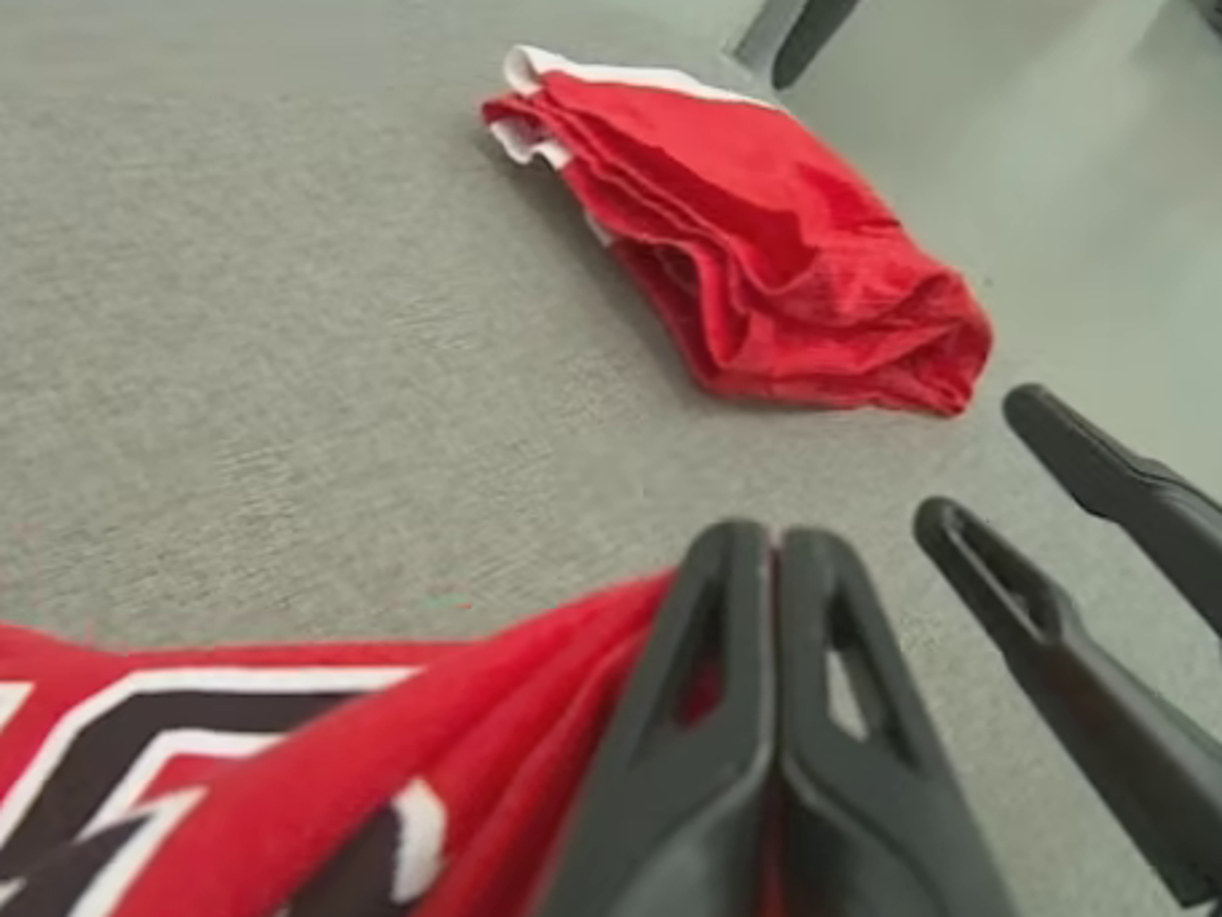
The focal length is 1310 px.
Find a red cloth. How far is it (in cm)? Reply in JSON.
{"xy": [794, 285], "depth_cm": 39.0}
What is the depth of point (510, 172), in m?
0.441
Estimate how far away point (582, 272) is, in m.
0.425
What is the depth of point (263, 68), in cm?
41.0
